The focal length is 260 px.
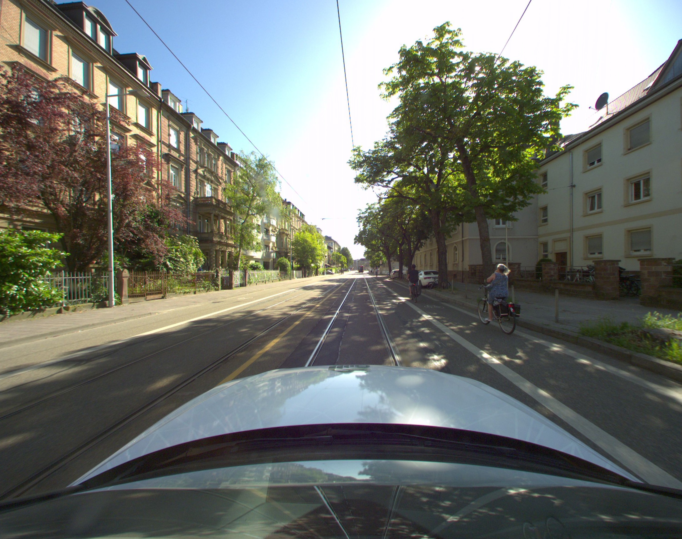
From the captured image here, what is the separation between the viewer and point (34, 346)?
5738mm

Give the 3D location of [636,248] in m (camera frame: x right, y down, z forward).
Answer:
(16.68, -1.13, 14.65)

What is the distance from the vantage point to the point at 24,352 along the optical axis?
5.27 meters

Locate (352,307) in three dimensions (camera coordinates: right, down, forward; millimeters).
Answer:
(275, 1583, 10333)

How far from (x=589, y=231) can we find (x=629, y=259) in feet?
10.6

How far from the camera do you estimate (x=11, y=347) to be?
226 inches

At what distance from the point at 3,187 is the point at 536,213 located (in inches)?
1219

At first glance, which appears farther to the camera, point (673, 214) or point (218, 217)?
point (218, 217)

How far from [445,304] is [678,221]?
1258 centimetres

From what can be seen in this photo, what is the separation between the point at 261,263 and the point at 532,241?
35807 millimetres

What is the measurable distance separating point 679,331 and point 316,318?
25.3 ft

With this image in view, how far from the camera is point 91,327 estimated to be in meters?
7.45

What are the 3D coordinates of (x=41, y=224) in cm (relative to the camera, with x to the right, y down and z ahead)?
(-1570, -219, 1317)

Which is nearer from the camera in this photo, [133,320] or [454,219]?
[133,320]

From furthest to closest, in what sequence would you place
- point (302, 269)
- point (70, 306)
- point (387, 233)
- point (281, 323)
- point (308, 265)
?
1. point (308, 265)
2. point (302, 269)
3. point (387, 233)
4. point (70, 306)
5. point (281, 323)

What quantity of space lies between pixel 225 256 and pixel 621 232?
31863 millimetres

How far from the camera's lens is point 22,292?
25.8ft

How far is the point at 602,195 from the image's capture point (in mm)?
16422

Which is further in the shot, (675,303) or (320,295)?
(320,295)

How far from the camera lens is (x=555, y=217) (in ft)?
67.1

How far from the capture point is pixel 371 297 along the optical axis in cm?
1460

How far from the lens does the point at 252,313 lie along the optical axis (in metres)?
9.36

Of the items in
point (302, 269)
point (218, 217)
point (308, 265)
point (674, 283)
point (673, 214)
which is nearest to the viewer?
point (674, 283)
